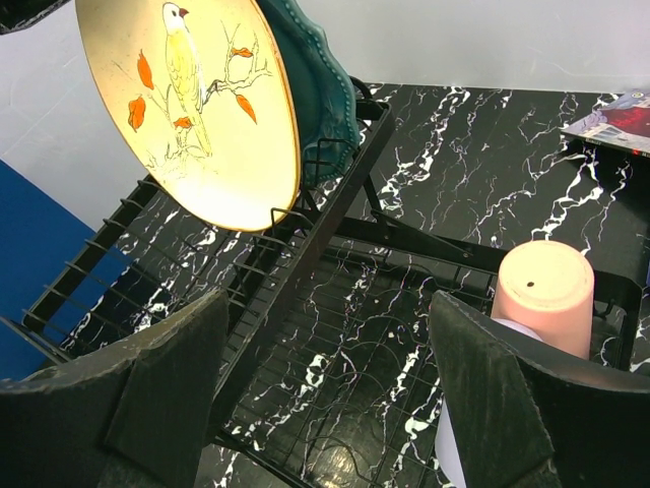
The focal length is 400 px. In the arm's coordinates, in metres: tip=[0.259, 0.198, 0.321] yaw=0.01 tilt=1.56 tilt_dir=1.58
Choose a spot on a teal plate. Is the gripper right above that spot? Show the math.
Teal plate: pixel (321, 85)
Spot straight below the gripper: (434, 453)
Gap right in the image ≈ -0.005 m
Gap up in the image ≈ 0.171 m
Image right, in the arm's axes = (cos(yaw), sin(yaw)) = (cos(0.01), sin(0.01)) = (1.000, 0.010)
Image up, in the arm's axes = (-sin(yaw), cos(yaw)) = (-0.010, 1.000)
Move = gap right * image right + gap up * image up = -0.005 * (1.000, 0.010) + 0.171 * (-0.010, 1.000) = (-0.007, 0.171) m
Goal = tip + move = (0.259, 0.198) + (-0.007, 0.171) = (0.252, 0.369) m
Length of the move = sqrt((-0.007)^2 + 0.171^2) = 0.171 m
Lined up (within 0.02 m)? 0.171 >= 0.02, so no
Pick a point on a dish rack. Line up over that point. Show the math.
Dish rack: pixel (328, 397)
Spot straight below the gripper: (434, 453)
Gap right in the image ≈ -0.110 m
Gap up in the image ≈ 0.074 m
Image right, in the arm's axes = (cos(yaw), sin(yaw)) = (cos(0.01), sin(0.01)) = (1.000, 0.010)
Image up, in the arm's axes = (-sin(yaw), cos(yaw)) = (-0.010, 1.000)
Move = gap right * image right + gap up * image up = -0.110 * (1.000, 0.010) + 0.074 * (-0.010, 1.000) = (-0.111, 0.073) m
Goal = tip + move = (0.259, 0.198) + (-0.111, 0.073) = (0.148, 0.271) m
Length of the move = sqrt((-0.111)^2 + 0.073^2) = 0.133 m
Already lined up (within 0.02 m)? 0.133 >= 0.02, so no
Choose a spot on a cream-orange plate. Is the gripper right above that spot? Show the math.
Cream-orange plate: pixel (190, 76)
Spot straight below the gripper: (434, 453)
Gap right in the image ≈ -0.091 m
Gap up in the image ≈ 0.187 m
Image right, in the arm's axes = (cos(yaw), sin(yaw)) = (cos(0.01), sin(0.01)) = (1.000, 0.010)
Image up, in the arm's axes = (-sin(yaw), cos(yaw)) = (-0.010, 1.000)
Move = gap right * image right + gap up * image up = -0.091 * (1.000, 0.010) + 0.187 * (-0.010, 1.000) = (-0.093, 0.186) m
Goal = tip + move = (0.259, 0.198) + (-0.093, 0.186) = (0.166, 0.384) m
Length of the move = sqrt((-0.093)^2 + 0.186^2) = 0.208 m
Lined up (within 0.02 m)? 0.208 >= 0.02, so no
